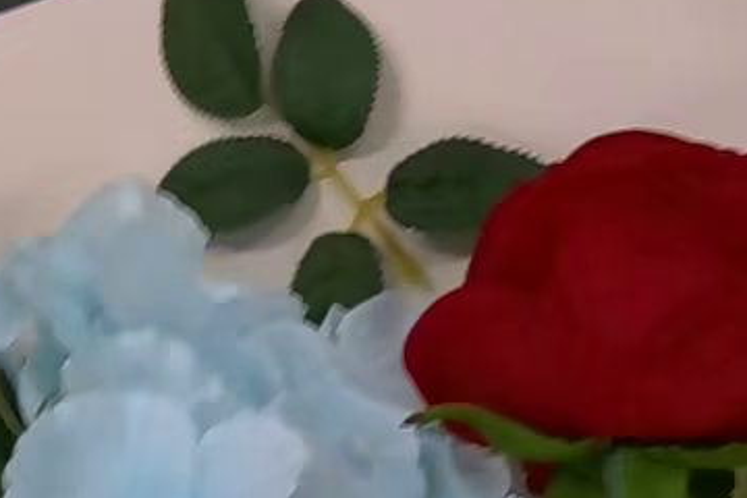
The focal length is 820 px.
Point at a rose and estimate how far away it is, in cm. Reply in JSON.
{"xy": [627, 283], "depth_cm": 14.9}
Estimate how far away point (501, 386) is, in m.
0.163
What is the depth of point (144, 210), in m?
0.178
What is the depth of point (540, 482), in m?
0.183
